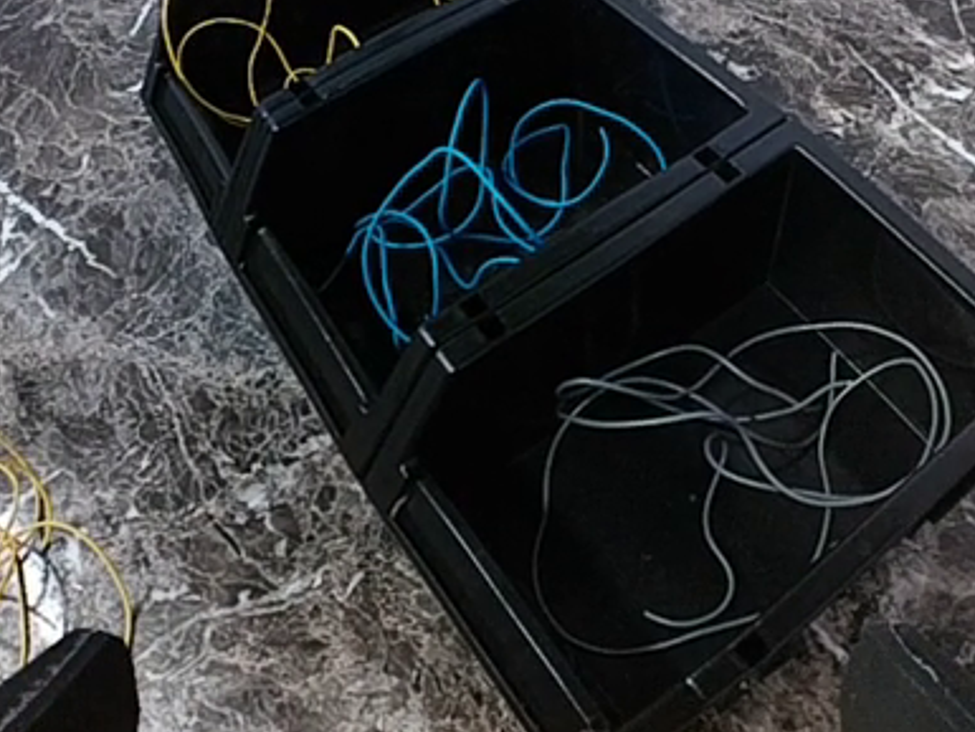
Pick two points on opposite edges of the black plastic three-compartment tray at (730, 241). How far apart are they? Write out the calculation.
Real size ~ 18.0 cm
Opposite edges: (346, 454), (778, 110)
Size in pixels = sqrt((778 - 346)**2 + (454 - 110)**2) = 552 px
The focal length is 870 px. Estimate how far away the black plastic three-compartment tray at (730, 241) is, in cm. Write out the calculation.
Distance from the camera = focal length * real size / size in pixels = 870 * 18.0 / 552 = 28.4 cm
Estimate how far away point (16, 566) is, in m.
0.298
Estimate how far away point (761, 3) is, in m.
0.425
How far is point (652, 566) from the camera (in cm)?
26.8
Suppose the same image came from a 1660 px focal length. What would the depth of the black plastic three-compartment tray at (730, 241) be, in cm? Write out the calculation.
Distance from the camera = focal length * real size / size in pixels = 1660 * 18.0 / 552 = 54.1 cm
